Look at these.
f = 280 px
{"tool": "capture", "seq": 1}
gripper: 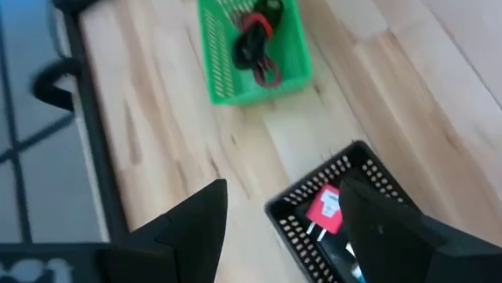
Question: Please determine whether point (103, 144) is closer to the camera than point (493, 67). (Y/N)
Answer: N

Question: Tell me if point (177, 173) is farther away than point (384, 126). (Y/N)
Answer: Y

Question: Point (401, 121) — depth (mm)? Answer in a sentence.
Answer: Point (401, 121) lies at roughly 298 millimetres from the camera.

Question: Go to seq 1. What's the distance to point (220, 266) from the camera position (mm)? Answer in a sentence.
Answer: From where the picture was taken, point (220, 266) is about 336 millimetres away.

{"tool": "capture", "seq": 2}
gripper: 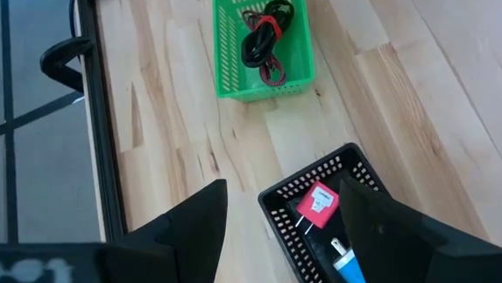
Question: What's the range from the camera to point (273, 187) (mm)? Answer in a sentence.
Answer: The distance from the camera to point (273, 187) is 290 millimetres.

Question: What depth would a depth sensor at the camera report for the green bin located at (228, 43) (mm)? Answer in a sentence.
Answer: In camera coordinates, the green bin located at (228, 43) has a depth of 374 millimetres.

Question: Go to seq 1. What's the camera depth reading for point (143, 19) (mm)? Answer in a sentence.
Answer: Along the camera's viewing axis, point (143, 19) is 460 millimetres out.

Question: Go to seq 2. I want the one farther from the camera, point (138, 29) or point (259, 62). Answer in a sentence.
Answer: Of point (138, 29) and point (259, 62), the more remote from the camera is point (138, 29).

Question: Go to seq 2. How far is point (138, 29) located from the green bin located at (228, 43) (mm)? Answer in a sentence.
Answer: Measured point to point, point (138, 29) and the green bin located at (228, 43) are 196 millimetres apart.

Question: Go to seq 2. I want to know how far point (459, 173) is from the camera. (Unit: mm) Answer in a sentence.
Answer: Point (459, 173) is at a depth of 290 millimetres.

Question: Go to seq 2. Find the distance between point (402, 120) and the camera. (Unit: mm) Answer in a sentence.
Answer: In camera coordinates, point (402, 120) has a depth of 318 millimetres.

